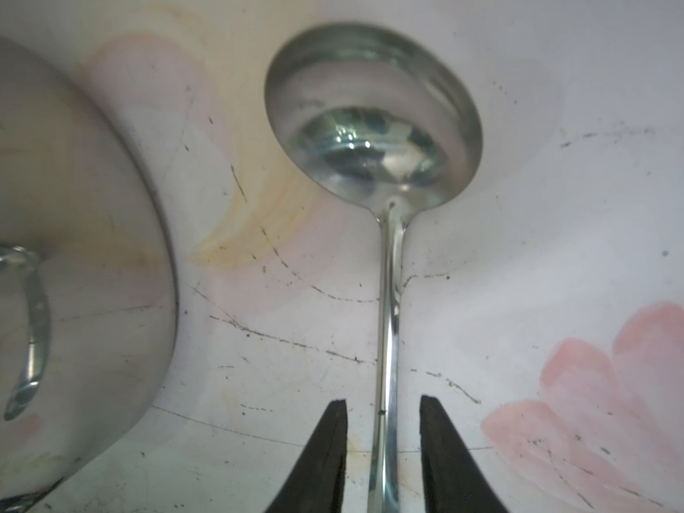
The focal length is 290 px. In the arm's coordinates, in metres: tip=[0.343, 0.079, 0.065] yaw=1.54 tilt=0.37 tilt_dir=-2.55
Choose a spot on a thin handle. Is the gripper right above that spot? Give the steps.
Thin handle: pixel (382, 497)
Where the gripper would land: (404, 342)
Error right in the picture ≈ -0.010 m
Error up in the picture ≈ -0.089 m
Picture right, in the arm's axes = (cos(yaw), sin(yaw)) = (cos(1.54), sin(1.54)) = (0.031, 1.000)
Picture up, in the arm's axes = (-sin(yaw), cos(yaw)) = (-1.000, 0.031)
Move = error right × picture right + error up × picture up = -0.010 × (0.031, 1.000) + (-0.089) × (-1.000, 0.031) = (0.089, -0.013) m
Goal = tip + move = (0.343, 0.079) + (0.089, -0.013) = (0.432, 0.066) m
Distance to move = √(0.089² + (-0.013)²) = 0.090 m
Lined up (within 0.02 m)? 0.090 ≥ 0.02, so no
